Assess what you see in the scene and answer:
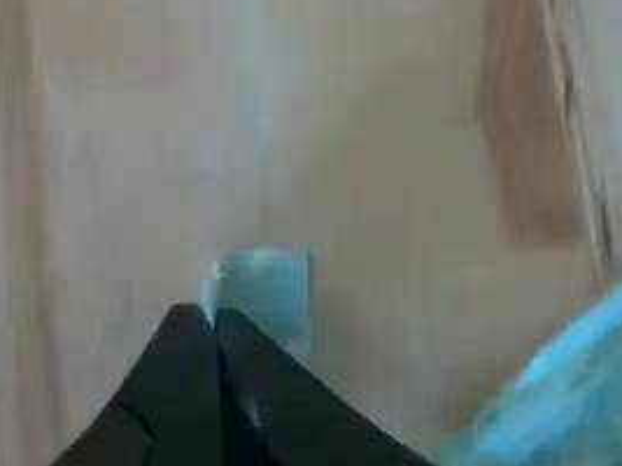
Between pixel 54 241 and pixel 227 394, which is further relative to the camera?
pixel 54 241

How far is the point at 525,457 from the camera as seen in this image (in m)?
0.11

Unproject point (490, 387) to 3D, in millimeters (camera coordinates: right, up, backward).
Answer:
(25, -22, -116)

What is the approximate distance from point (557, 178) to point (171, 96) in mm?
59

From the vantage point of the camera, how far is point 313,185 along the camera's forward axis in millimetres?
115

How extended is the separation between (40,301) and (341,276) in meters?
0.04

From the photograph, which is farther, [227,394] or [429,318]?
[429,318]

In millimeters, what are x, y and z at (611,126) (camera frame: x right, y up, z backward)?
(45, 16, -127)

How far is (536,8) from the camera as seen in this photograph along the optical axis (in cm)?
12.7

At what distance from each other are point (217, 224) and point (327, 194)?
0.056 ft

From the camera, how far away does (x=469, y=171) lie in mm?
120

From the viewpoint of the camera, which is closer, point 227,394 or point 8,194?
point 227,394

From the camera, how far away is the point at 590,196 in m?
0.12

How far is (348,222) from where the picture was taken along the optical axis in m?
0.12

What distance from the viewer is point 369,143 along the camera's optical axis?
0.386 feet

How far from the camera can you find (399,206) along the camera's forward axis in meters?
0.12

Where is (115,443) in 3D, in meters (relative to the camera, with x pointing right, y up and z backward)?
(-0.018, -0.019, -0.066)

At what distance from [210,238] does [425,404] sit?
3.8 cm

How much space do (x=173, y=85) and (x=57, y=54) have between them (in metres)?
0.02

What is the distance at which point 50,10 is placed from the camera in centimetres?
11.0
